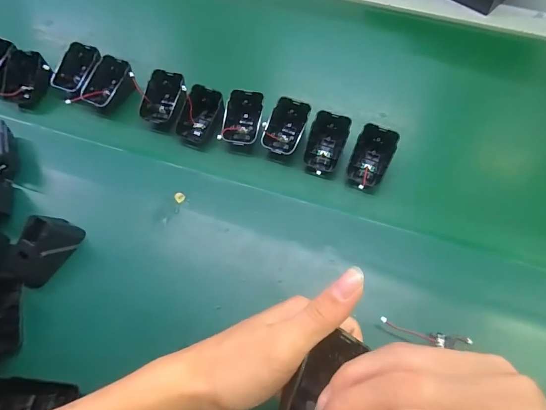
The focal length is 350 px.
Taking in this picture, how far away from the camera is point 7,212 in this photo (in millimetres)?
401

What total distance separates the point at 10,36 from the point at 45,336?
1.124m

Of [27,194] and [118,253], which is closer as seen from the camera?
[118,253]

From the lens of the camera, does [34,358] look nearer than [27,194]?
Yes

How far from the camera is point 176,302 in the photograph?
354mm

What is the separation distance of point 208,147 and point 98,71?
0.183 metres

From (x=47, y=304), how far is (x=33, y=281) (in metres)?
0.027

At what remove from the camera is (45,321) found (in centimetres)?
35.1

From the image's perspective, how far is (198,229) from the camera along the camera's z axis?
0.384 metres

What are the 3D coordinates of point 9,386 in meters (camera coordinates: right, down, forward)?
(-0.212, 0.147, 0.297)

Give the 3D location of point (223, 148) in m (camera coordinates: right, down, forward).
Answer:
(-0.061, -0.071, 0.440)

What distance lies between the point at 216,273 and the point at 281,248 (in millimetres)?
71

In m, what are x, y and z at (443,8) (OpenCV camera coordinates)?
(0.297, -0.340, 0.580)

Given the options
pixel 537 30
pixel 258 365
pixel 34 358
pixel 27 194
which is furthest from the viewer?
pixel 537 30

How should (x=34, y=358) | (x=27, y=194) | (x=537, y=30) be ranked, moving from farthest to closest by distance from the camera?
1. (x=537, y=30)
2. (x=27, y=194)
3. (x=34, y=358)

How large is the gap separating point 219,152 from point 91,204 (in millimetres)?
157

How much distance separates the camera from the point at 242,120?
440 millimetres

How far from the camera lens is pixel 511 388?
132mm

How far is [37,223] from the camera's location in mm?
359

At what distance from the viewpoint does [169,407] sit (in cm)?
18.5

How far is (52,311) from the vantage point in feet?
1.170

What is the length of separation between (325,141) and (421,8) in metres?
0.395

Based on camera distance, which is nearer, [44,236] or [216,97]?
[44,236]
